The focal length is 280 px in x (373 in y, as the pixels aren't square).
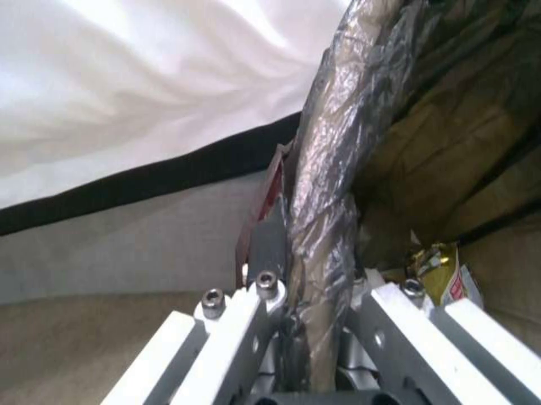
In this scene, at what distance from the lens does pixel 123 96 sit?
0.182 m

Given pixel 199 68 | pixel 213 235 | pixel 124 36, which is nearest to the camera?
pixel 124 36

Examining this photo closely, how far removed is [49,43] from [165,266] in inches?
11.57

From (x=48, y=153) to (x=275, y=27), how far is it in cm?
18.0

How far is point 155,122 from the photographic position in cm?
20.3

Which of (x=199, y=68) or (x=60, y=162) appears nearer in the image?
(x=199, y=68)

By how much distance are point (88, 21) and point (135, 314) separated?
0.380 m

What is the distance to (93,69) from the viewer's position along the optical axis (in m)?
0.167

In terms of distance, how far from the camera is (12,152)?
0.188m

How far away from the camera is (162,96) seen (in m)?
0.190

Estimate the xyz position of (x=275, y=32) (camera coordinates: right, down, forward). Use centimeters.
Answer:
(0.4, -9.2, 19.4)

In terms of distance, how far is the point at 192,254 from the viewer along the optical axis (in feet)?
1.287

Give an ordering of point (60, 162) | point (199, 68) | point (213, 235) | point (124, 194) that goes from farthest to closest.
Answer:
point (213, 235) > point (124, 194) > point (60, 162) > point (199, 68)

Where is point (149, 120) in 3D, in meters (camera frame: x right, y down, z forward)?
(-0.089, -0.047, 0.201)

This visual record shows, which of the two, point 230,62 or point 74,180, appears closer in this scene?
point 230,62

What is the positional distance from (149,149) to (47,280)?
347 millimetres

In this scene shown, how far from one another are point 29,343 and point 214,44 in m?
0.465

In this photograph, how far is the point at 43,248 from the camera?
389 mm

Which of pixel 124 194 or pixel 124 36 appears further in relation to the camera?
pixel 124 194

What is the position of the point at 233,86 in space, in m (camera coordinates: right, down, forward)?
(-0.028, -0.067, 0.205)

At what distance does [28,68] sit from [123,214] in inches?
8.73

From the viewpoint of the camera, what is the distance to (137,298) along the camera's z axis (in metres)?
0.460

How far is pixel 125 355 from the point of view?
1.346 ft
